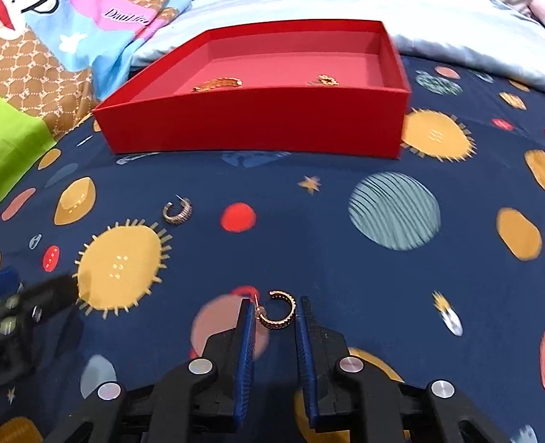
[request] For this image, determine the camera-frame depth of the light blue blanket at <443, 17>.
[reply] Around 41.9cm
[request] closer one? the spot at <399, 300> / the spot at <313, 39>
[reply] The spot at <399, 300>
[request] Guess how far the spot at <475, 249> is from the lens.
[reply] Around 13.0cm
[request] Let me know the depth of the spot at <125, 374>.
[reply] Around 11.4cm
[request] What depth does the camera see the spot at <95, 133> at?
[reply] Around 29.5cm
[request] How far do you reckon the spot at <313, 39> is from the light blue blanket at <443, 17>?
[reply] Around 34.5cm
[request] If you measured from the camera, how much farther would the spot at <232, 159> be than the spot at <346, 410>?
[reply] Around 14.2cm
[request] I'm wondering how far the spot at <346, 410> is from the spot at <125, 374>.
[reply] Around 10.5cm
